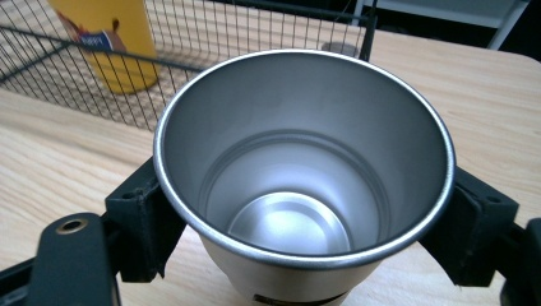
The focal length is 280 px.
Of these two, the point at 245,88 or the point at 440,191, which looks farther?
the point at 245,88

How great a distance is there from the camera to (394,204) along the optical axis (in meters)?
0.088

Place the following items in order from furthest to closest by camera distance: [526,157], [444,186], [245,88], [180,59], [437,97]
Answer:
[180,59], [437,97], [526,157], [245,88], [444,186]

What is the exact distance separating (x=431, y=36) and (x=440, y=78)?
6.091 ft

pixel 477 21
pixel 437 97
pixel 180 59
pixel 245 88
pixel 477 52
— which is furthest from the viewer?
pixel 477 21

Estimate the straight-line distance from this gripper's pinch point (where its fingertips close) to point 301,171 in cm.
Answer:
1.5

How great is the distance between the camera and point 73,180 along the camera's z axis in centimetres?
21.3

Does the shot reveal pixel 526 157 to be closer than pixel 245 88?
No

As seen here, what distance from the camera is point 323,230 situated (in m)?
0.123

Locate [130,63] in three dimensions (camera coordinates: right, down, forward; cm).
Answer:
(-13.3, -8.6, 26.4)

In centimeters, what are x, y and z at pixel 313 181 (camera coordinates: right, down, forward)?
(2.0, 1.3, 12.7)

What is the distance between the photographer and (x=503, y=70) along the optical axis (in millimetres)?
343

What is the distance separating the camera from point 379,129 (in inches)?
3.65

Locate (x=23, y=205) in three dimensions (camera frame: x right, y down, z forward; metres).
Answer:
(-0.176, 0.038, 0.197)

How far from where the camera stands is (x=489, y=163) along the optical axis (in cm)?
23.5

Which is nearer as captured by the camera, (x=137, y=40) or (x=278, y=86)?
(x=278, y=86)

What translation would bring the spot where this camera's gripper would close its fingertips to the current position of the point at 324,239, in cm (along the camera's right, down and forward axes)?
(1.5, 3.1, 0.7)

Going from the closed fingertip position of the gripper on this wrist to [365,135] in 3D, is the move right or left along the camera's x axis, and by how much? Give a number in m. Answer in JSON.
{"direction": "right", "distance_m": 0.025}

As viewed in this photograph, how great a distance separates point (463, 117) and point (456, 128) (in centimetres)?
2.2

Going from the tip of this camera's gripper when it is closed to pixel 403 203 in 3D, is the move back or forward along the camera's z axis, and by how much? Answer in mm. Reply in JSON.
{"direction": "back", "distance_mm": 30}

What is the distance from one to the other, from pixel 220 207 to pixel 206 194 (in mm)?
15

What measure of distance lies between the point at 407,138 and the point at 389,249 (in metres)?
0.043

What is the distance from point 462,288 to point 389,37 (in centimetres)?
34.4

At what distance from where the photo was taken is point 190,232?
0.610 feet

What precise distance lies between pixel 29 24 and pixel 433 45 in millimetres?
573

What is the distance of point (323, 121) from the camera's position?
10.6 centimetres

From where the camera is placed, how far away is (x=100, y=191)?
0.206 m
